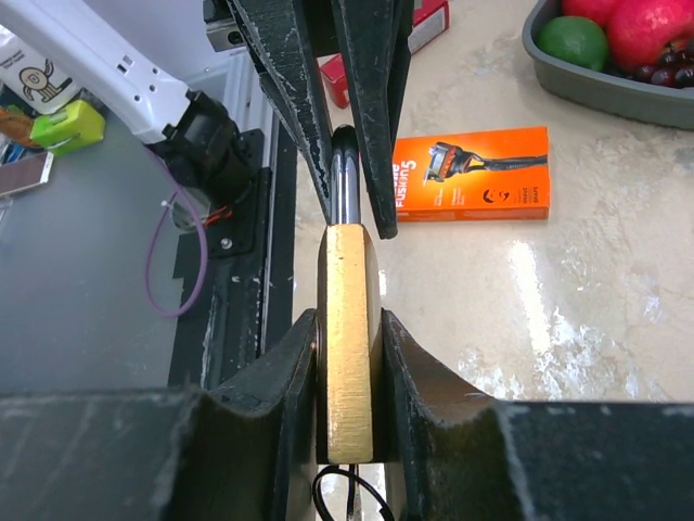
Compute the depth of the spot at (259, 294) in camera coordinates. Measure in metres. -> 0.50 metres
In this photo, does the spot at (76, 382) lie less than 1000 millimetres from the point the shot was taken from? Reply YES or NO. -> YES
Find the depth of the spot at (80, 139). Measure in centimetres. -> 72 centimetres
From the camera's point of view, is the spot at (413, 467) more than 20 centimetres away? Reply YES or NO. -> NO
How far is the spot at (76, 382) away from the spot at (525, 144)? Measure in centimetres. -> 60 centimetres
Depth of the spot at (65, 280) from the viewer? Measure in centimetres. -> 61 centimetres
